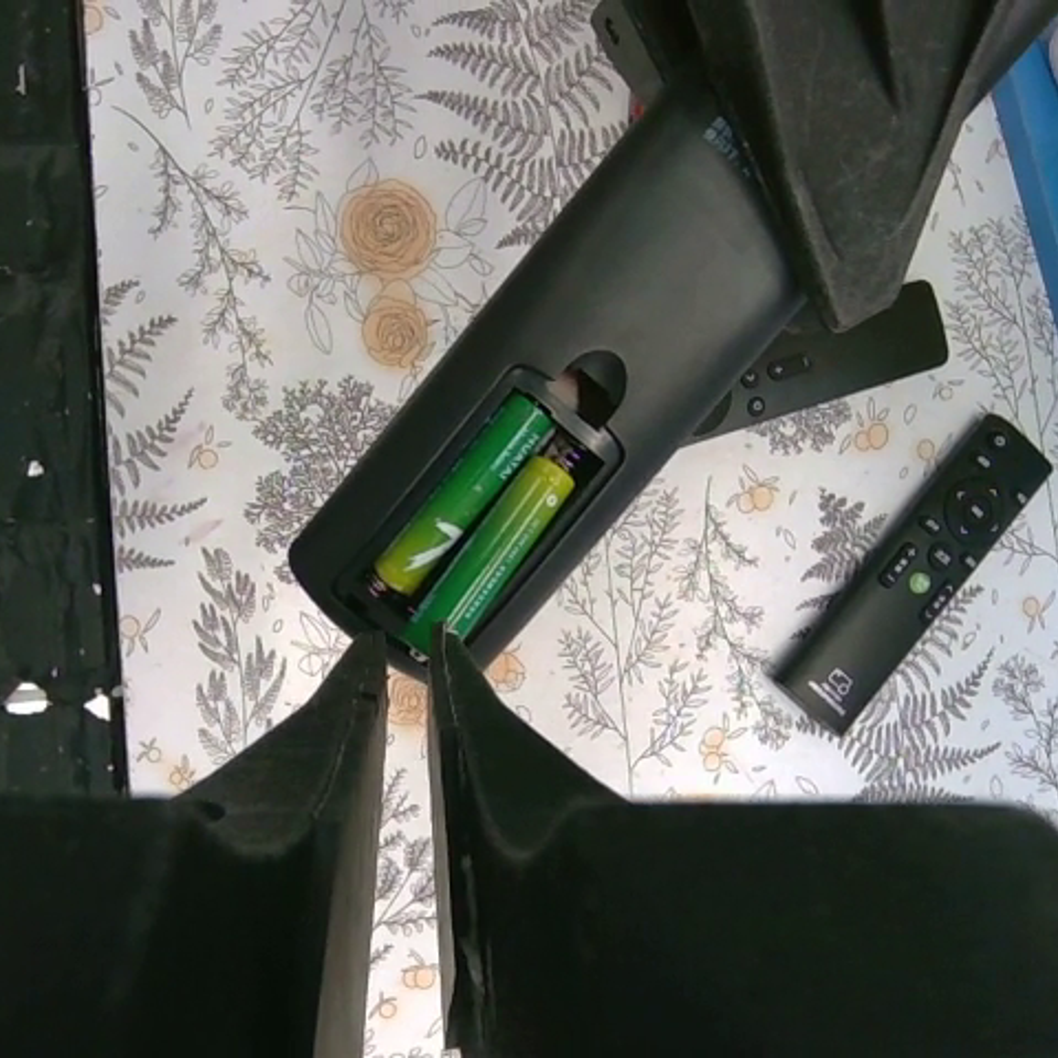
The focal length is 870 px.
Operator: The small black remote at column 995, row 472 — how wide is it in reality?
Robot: Looks like 38mm.
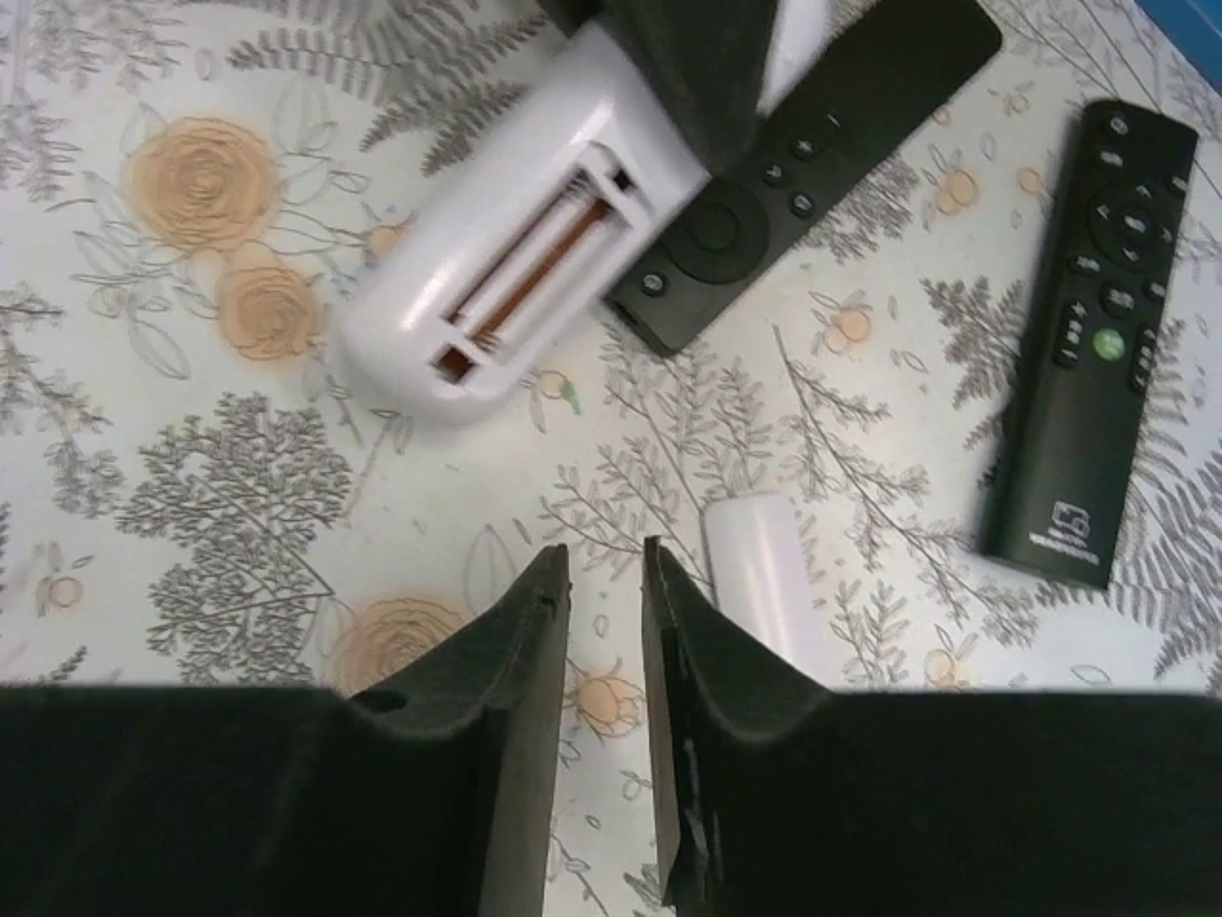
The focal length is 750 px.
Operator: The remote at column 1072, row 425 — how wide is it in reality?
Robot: Looks like 37mm.
